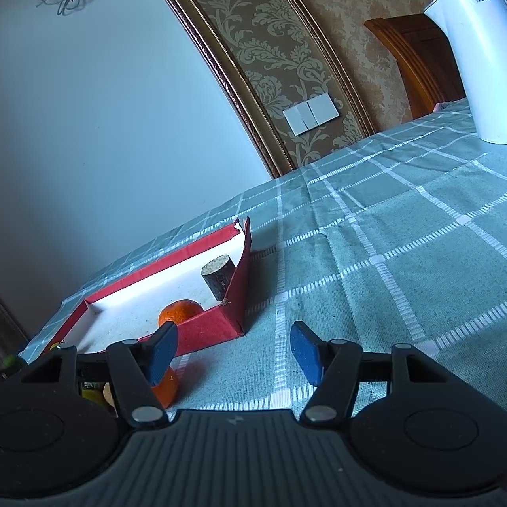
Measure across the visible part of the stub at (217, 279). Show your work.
True span ~ 3.1 cm
Edges: (208, 285), (235, 269)
Span in pixels = sqrt((235 - 208)**2 + (285 - 269)**2) = 31 px
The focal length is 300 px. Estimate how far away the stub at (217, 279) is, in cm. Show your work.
Distance = focal length * true span / span in pixels = 300 * 3.1 / 31 = 30.0 cm
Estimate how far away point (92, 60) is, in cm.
75.6
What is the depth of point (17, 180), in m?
0.859
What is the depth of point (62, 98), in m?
0.790
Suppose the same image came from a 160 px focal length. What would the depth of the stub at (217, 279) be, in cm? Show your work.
Distance = focal length * true span / span in pixels = 160 * 3.1 / 31 = 16.0 cm
